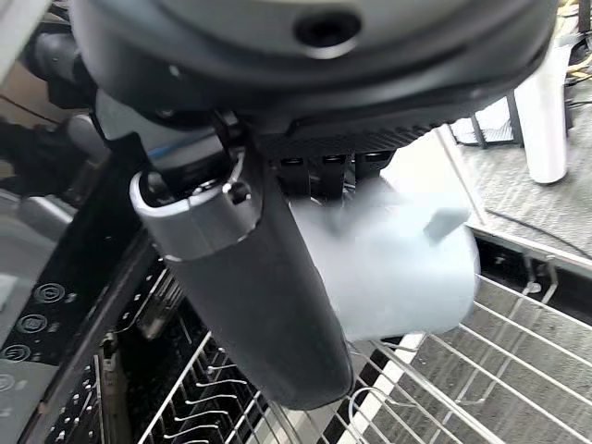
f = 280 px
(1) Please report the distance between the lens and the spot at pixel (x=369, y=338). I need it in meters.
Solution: 0.143 m, roughly.
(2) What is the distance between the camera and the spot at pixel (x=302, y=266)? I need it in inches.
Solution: Maybe 3.0 in.
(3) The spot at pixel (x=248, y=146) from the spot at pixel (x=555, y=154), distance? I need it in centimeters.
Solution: About 70.5 cm.
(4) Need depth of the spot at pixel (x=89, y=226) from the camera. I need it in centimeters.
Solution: That's 17.9 cm.
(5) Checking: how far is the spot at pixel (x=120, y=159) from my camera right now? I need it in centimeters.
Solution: The spot at pixel (x=120, y=159) sits about 17.4 cm away.
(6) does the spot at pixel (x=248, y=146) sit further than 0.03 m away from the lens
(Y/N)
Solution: Y
